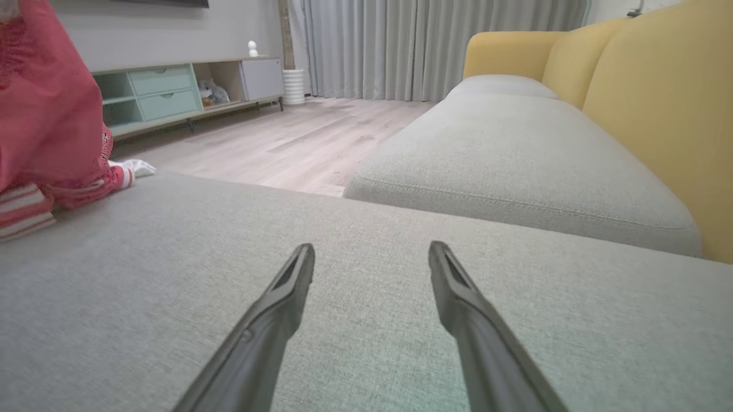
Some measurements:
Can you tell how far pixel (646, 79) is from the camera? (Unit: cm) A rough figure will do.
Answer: Roughly 68 centimeters.
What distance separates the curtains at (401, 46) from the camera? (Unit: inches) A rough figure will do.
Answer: Around 123 inches.
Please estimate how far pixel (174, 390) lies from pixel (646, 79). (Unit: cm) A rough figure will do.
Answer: It comes to 108 centimeters.
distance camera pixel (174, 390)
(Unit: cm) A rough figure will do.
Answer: I'd estimate 13 centimeters.
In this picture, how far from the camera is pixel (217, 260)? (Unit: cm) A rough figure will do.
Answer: I'd estimate 22 centimeters.
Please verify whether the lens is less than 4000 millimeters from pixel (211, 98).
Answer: Yes
